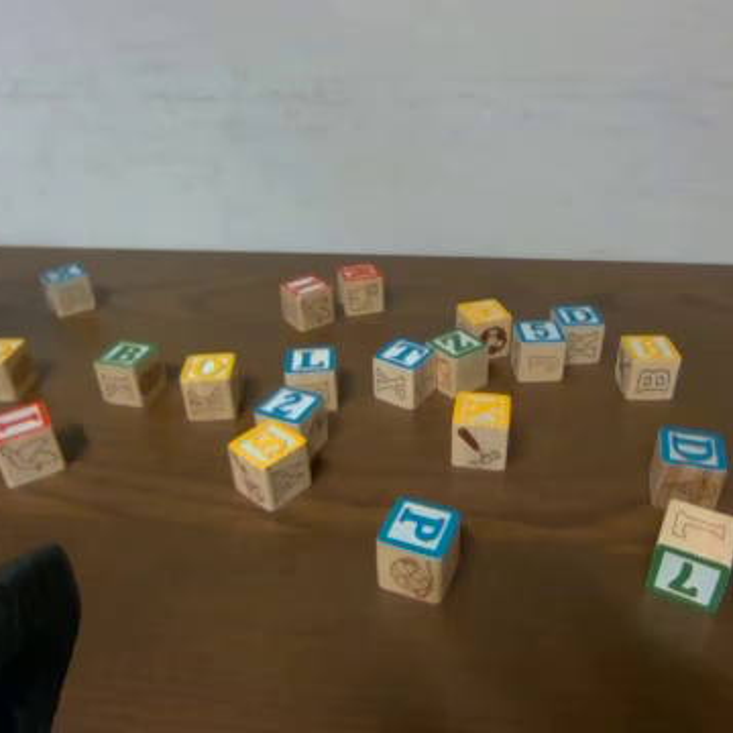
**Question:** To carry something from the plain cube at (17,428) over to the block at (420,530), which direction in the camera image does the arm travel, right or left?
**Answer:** right

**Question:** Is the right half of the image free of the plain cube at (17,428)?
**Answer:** yes

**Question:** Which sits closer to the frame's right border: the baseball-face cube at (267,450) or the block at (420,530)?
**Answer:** the block

